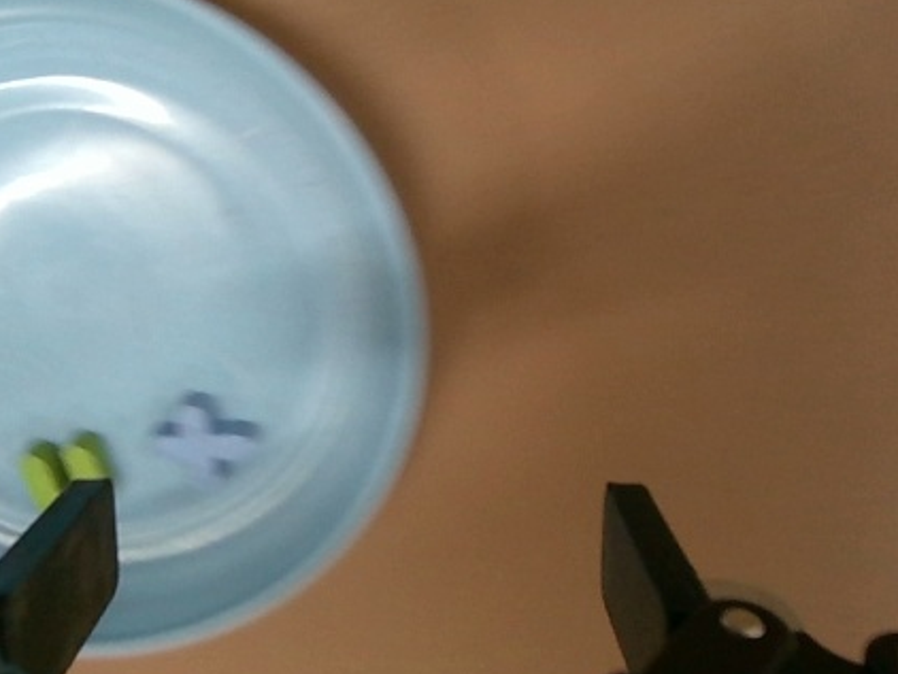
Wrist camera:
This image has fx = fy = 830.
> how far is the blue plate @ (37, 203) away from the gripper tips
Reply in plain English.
Something like 13.5 centimetres.
